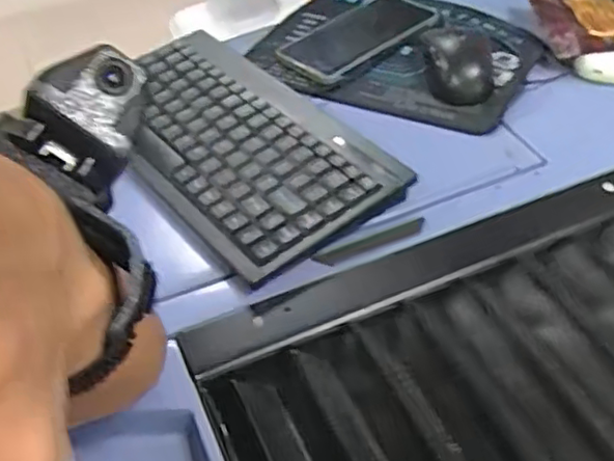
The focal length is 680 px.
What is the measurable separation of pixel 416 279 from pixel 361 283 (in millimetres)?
37

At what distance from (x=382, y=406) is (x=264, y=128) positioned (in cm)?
24.0

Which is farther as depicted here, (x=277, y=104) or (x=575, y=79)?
(x=575, y=79)

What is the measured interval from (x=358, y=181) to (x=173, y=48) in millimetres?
248

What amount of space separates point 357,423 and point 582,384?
13.8 cm

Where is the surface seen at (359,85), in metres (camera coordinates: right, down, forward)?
(0.048, -0.132, 0.620)

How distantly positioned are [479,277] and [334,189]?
0.12 m

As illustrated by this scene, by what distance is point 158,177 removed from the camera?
50.0 cm

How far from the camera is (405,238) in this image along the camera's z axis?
0.48m

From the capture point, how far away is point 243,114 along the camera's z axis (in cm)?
54.5

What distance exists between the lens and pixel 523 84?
606 mm

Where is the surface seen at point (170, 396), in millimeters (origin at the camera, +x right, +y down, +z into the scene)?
(-78, 95, 390)

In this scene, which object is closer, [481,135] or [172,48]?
[481,135]

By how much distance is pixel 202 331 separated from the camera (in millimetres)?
420

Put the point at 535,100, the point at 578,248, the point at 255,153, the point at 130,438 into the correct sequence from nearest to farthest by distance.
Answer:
1. the point at 130,438
2. the point at 578,248
3. the point at 255,153
4. the point at 535,100

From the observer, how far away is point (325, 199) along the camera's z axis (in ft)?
1.53

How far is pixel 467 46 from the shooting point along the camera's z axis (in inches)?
23.75

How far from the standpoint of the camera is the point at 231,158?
510 mm

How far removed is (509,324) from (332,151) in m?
0.18

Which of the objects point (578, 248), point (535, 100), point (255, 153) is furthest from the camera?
point (535, 100)

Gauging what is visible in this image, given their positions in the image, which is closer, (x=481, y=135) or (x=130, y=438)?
(x=130, y=438)

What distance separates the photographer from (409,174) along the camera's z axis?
0.49 m

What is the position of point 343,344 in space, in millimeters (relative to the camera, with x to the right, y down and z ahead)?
(23, 70, 415)
